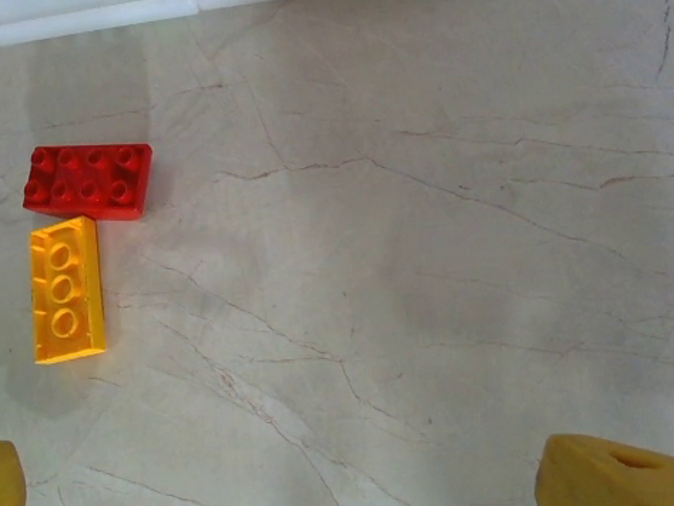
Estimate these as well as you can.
Say the orange lego at <69, 321> is blown rightward. Does it drift toward the edge or the middle of the image?
Options: the edge | the middle
the middle
Which side of the red lego at <97, 181> do I nudge, left or right, so it ends up farther from the middle of the image?
Options: left | right
right
